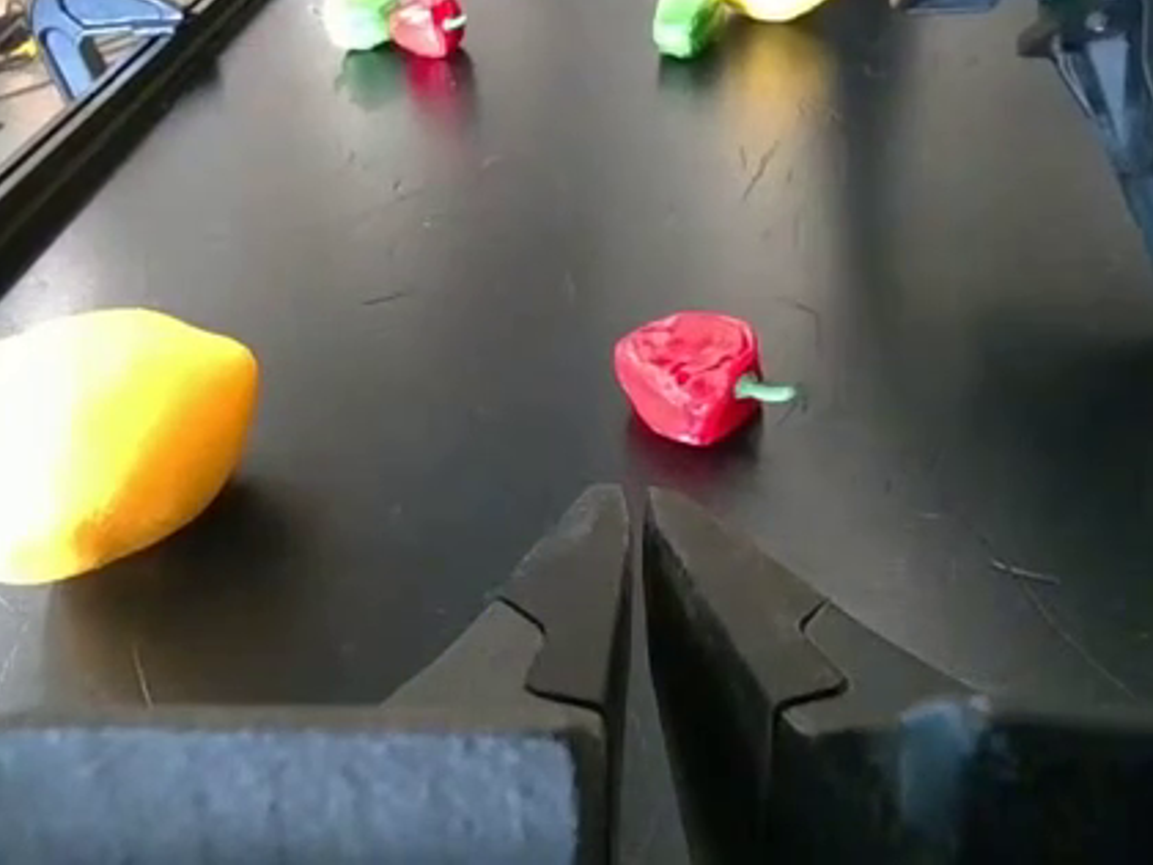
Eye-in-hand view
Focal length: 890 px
Before I do anything, I need to know how wide the red pepper is. Round it. Say it as you would aloud.

four centimetres

i need the depth for the red pepper
Round it. Say it as you would aloud.

twenty-one centimetres

How far does the camera sit from the lemon? Round it. Say it as you would aloud.

nineteen centimetres

